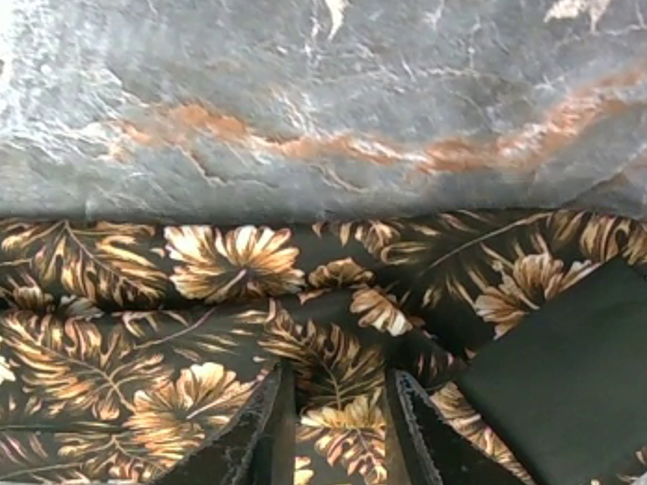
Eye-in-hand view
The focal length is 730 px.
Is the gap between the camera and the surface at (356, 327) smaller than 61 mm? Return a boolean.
False

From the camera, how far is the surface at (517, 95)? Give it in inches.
Looks like 4.7 in.

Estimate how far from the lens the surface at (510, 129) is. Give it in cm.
Looks like 12.3 cm.

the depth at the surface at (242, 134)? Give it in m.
0.128 m or so.

